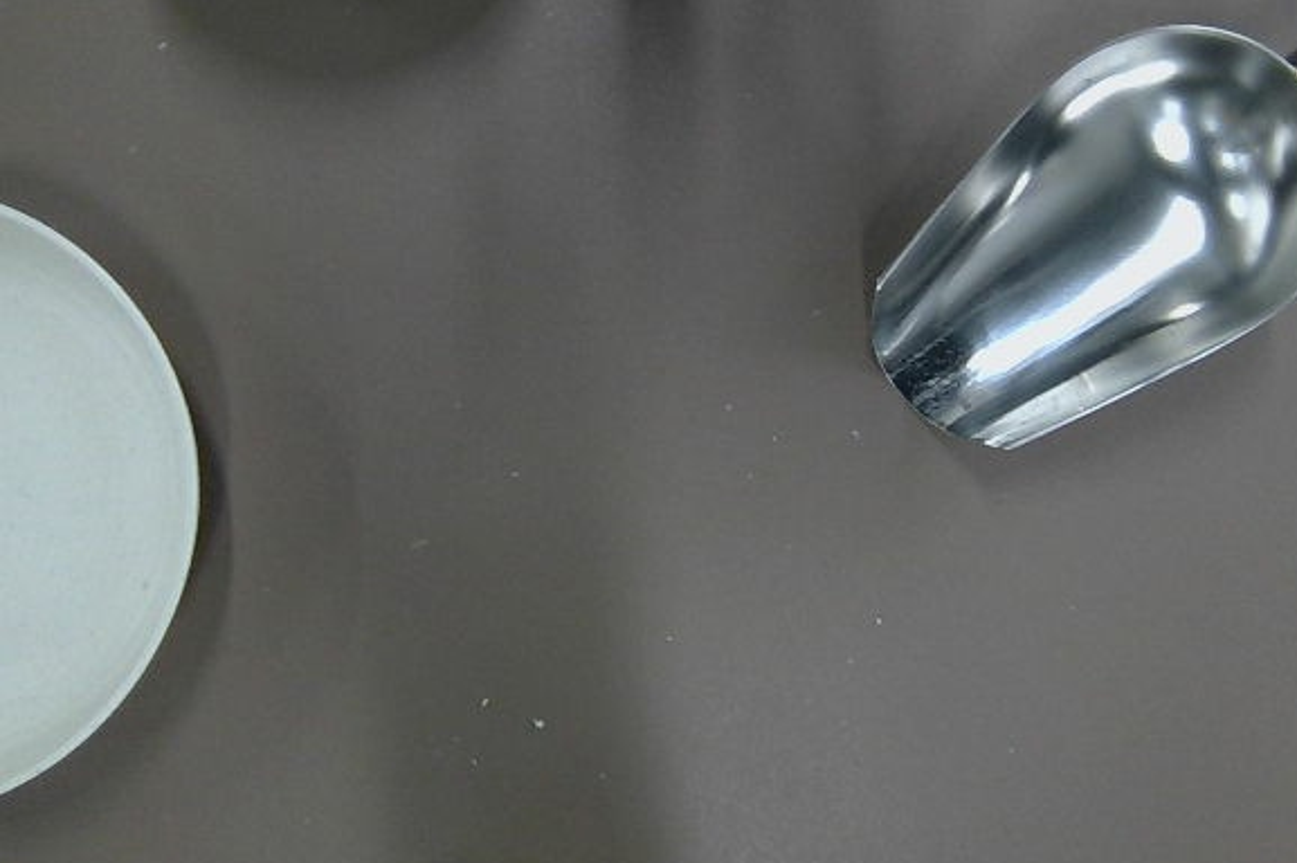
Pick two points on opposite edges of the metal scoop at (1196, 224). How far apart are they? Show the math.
Physical size ≈ 9.9 cm
Edges: (1102, 48), (1252, 327)
Apparent size = √((1252 - 1102)² + (327 - 48)²) = 317 px
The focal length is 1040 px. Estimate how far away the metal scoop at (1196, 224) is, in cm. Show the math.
Depth = focal length × physical size / apparent size = 1040 × 9.9 / 317 = 32.5 cm
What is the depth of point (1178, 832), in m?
0.35
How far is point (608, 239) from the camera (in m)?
0.35
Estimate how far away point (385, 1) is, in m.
0.35
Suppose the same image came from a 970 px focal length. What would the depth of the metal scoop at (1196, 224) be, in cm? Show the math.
Depth = focal length × physical size / apparent size = 970 × 9.9 / 317 = 30.3 cm
